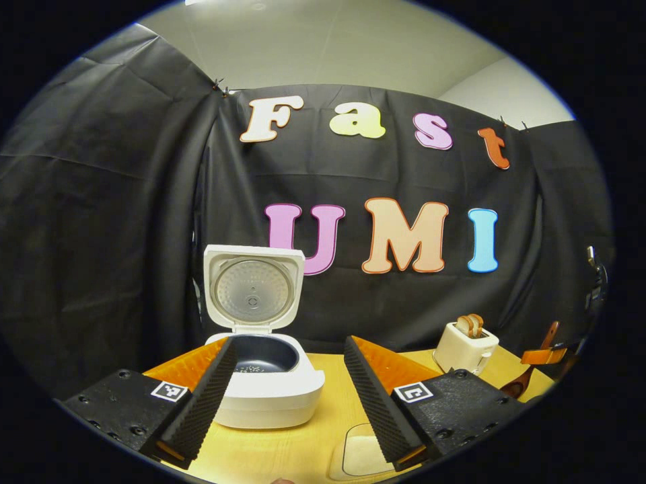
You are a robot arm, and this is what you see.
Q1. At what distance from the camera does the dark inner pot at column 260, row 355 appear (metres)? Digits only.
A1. 0.499

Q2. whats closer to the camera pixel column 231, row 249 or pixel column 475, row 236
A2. pixel column 231, row 249

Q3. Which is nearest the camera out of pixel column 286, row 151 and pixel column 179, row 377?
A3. pixel column 179, row 377

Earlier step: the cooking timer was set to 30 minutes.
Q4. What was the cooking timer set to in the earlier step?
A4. The cooking timer was set to 30 minutes.

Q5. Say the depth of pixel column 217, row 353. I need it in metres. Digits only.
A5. 0.110

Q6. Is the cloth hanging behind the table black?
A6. Yes, the cloth behind the table is black.

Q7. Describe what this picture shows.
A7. A two-jawed gripper faces a table with an open white rice cooker and a white toaster holding bread, in front of a black cloth with colourful letters spelling "Fast UMI".

